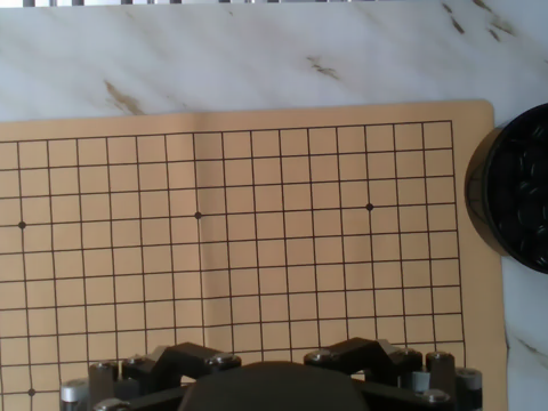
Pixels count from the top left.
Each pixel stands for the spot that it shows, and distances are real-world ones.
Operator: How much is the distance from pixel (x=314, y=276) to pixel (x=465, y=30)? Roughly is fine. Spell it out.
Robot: Twenty-three centimetres
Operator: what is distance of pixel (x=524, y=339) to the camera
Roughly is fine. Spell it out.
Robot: Forty-two centimetres
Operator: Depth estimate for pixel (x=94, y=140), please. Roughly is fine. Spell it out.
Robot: Forty-one centimetres
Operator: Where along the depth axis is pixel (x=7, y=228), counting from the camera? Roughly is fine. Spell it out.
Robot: Forty-two centimetres
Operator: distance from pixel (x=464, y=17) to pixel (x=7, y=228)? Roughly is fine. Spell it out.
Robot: Forty centimetres
